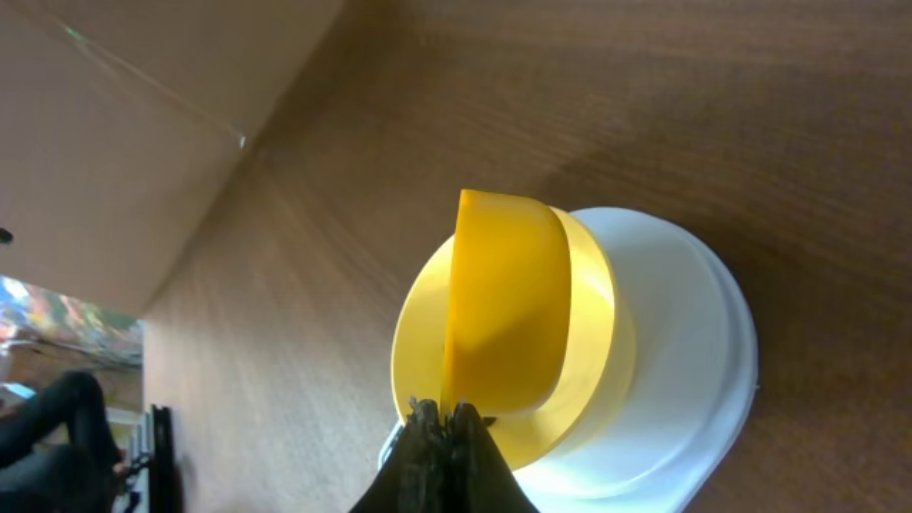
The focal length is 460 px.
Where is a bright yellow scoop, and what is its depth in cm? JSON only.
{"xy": [508, 318], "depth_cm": 10.7}
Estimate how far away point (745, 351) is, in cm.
18.7
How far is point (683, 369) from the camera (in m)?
0.185
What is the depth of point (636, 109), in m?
0.307
